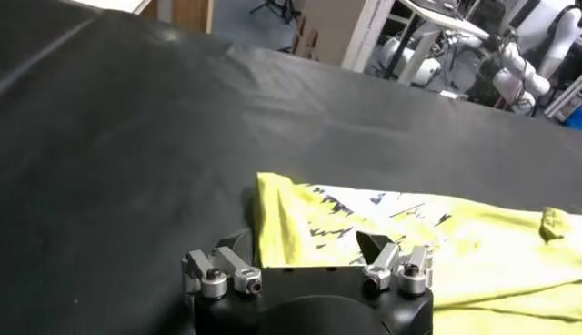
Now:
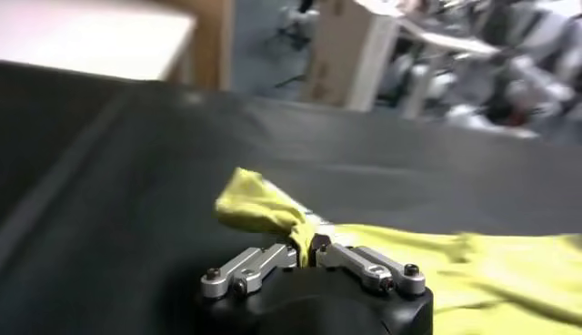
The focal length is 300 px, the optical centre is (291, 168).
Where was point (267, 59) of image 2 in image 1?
[256, 29]
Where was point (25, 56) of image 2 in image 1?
out of view
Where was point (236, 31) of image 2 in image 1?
out of view
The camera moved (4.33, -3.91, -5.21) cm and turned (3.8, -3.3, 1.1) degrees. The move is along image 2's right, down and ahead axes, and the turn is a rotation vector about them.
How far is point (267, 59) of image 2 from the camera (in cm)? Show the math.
In image 1: (256, 29)
Lens distortion: small
Without the rotation = (256, 29) rotated by (-3.8, 3.3, -1.1) degrees = (272, 54)
Disparity in x = 272 − 267 = 5 px, too small to triangulate
Depth by eye ≈ 307.0 cm
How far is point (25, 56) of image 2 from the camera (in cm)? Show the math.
In image 1: out of view, so can't triangulate
Depth by eye ≈ 53.7 cm
